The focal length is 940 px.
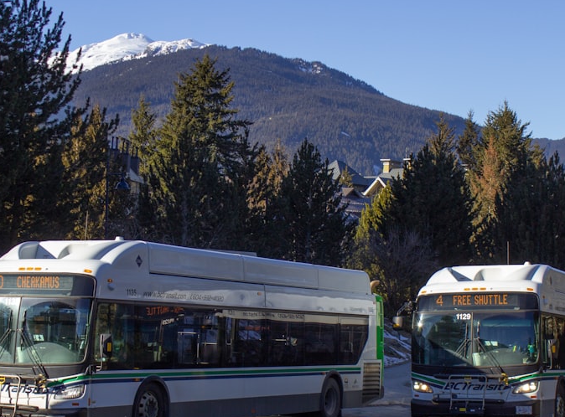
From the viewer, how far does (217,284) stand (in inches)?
655

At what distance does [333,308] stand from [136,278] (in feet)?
21.3

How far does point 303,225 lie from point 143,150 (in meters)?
23.6

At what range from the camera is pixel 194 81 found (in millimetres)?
68553

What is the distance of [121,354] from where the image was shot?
14158 millimetres

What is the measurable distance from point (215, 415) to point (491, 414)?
199 inches

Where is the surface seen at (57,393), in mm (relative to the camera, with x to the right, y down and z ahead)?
(-3254, 2673, 13550)

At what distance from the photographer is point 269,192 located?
5442 centimetres

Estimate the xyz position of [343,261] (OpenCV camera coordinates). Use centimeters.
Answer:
(359, 314, 5538)

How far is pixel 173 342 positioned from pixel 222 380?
157 cm

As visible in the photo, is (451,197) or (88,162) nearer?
(88,162)

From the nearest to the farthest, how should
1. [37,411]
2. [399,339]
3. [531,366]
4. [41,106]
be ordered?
[37,411] < [531,366] < [41,106] < [399,339]

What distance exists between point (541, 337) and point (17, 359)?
370 inches

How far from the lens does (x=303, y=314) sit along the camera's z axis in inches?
748

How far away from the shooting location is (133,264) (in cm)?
1467

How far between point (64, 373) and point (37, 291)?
135 centimetres

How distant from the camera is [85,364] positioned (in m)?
13.5

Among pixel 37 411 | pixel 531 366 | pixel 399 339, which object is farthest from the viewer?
pixel 399 339

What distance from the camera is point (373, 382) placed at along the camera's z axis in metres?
21.3

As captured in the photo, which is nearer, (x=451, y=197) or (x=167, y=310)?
(x=167, y=310)

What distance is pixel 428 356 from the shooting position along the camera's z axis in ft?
59.1

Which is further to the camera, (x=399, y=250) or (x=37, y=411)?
(x=399, y=250)

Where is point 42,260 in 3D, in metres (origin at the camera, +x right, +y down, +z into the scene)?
(-3.68, 0.80, 14.41)
